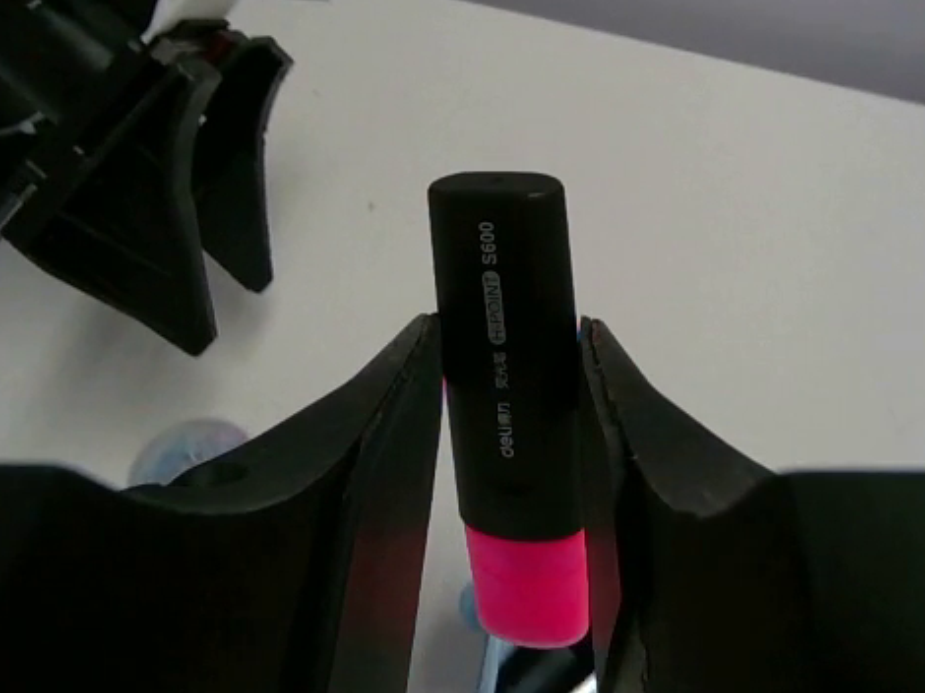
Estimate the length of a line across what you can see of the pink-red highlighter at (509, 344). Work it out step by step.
Actual size ~ 9.1 cm
Edges: (494, 175), (536, 647)
Size in the image = sqrt((536 - 494)**2 + (647 - 175)**2) = 474 px
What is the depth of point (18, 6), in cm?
29.3
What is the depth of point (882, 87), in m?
0.734
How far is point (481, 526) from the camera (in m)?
0.144
